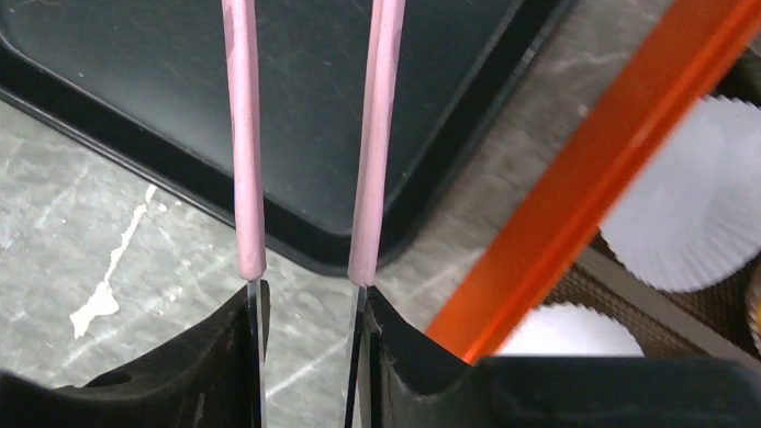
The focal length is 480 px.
The pleated white paper cup @ <696, 218> would fall on which page of a book spread, right or left, if the image is printed mirrored? Return JSON.

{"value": "left"}

Suppose a sheet of paper hides the photo's left half. Would most of the black baking tray @ <88, 45> be hidden? Return JSON.

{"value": "yes"}

